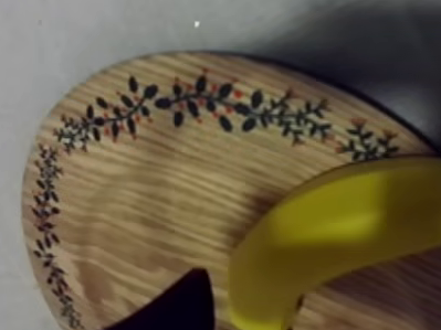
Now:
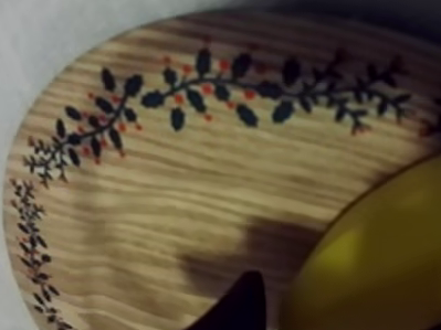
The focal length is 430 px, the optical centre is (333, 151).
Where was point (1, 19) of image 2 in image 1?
[51, 21]
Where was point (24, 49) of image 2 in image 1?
[68, 47]
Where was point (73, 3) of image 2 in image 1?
[112, 23]
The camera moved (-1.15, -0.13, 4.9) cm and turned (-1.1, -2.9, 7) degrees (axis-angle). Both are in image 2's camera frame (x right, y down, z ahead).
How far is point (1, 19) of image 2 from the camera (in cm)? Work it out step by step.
Match in image 1: (51, 21)
Lens distortion: too large to triangulate
Estimated depth ≈ 9.9 cm
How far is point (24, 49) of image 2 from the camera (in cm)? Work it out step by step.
Match in image 1: (68, 47)
Lens distortion: too large to triangulate
Estimated depth ≈ 10.2 cm
